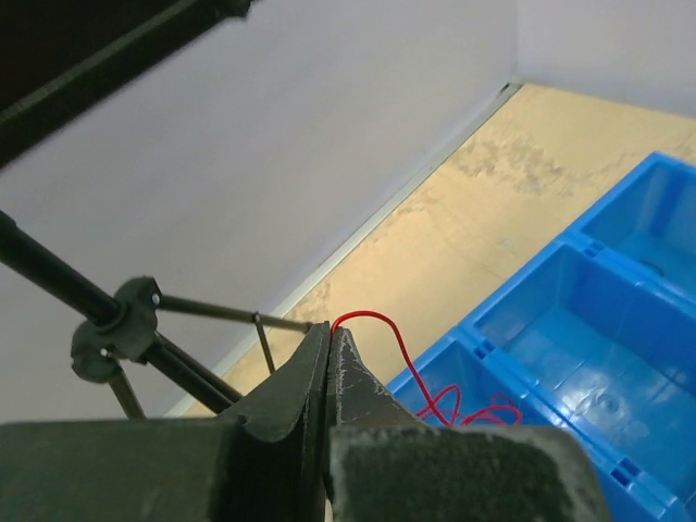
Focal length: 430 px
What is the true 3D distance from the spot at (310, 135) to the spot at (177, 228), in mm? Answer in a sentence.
In the real scene, the spot at (310, 135) and the spot at (177, 228) are separated by 207 mm, point to point.
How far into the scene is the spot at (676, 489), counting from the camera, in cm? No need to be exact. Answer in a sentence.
In camera coordinates, the spot at (676, 489) has a depth of 37 cm.
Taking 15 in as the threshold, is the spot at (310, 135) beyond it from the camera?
yes
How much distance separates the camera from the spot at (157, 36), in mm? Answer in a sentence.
The estimated depth of the spot at (157, 36) from the camera is 175 mm.
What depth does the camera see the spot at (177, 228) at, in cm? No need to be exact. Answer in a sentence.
The spot at (177, 228) is at a depth of 49 cm.
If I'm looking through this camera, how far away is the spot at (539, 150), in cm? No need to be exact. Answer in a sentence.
The estimated depth of the spot at (539, 150) from the camera is 67 cm.
